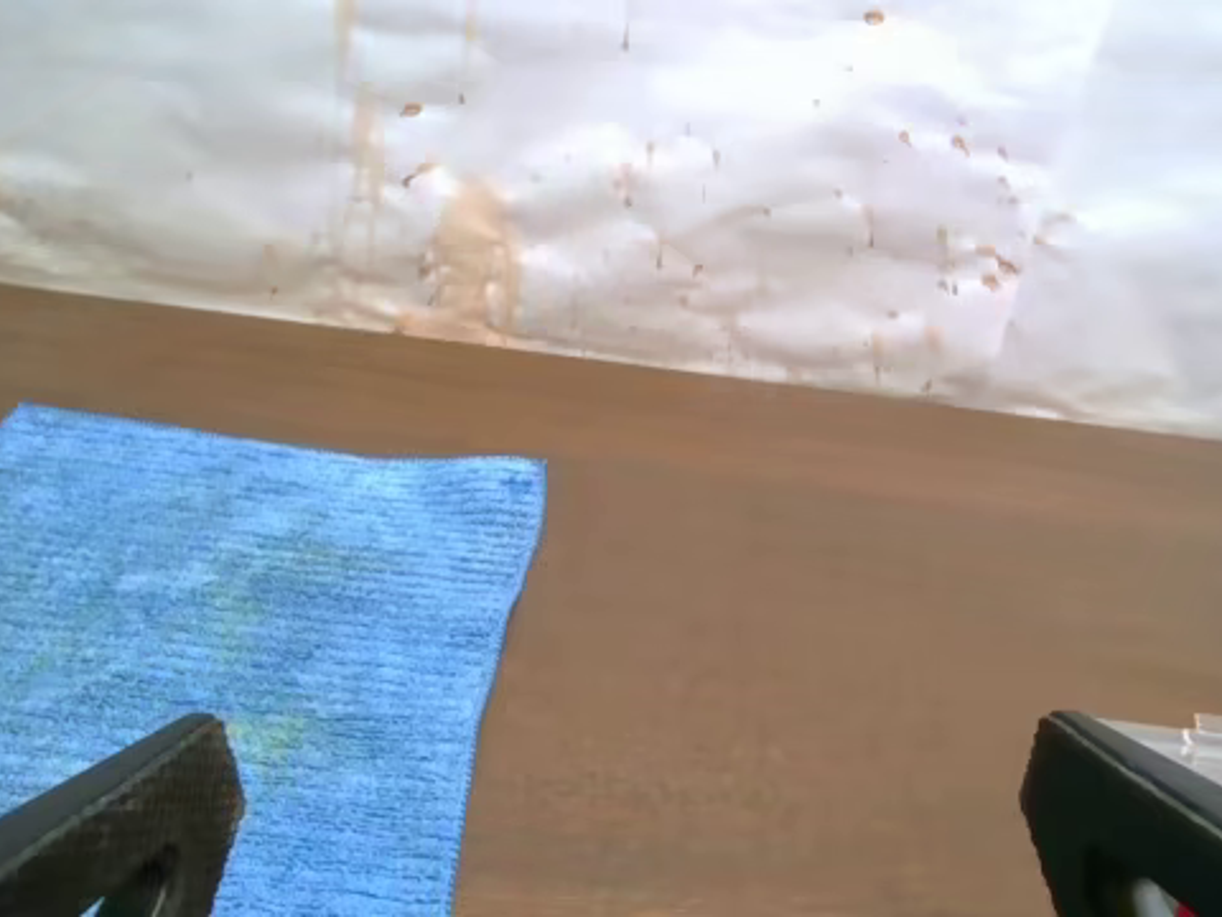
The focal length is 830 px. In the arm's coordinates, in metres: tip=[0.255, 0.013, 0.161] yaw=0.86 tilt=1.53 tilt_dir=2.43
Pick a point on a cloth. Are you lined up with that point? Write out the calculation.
Cloth: at (128, 574)
Spot straight below the gripper: below the picture
Error right in the picture: about -0.207 m
Error up in the picture: about 0.210 m
Picture right, in the arm's axes = (cos(yaw), sin(yaw)) = (cos(0.86), sin(0.86)) = (0.652, 0.758)
Picture up, in the arm's axes = (-sin(yaw), cos(yaw)) = (-0.758, 0.652)
Move = error right * picture right + error up * picture up = -0.207 * (0.652, 0.758) + 0.210 * (-0.758, 0.652) = (-0.294, -0.020) m
Goal = tip + move = (0.255, 0.013) + (-0.294, -0.020) = (-0.039, -0.007) m
Length of the move = sqrt((-0.294)^2 + (-0.020)^2) = 0.295 m
Lined up (within 0.02 m)? 0.295 >= 0.02, so no
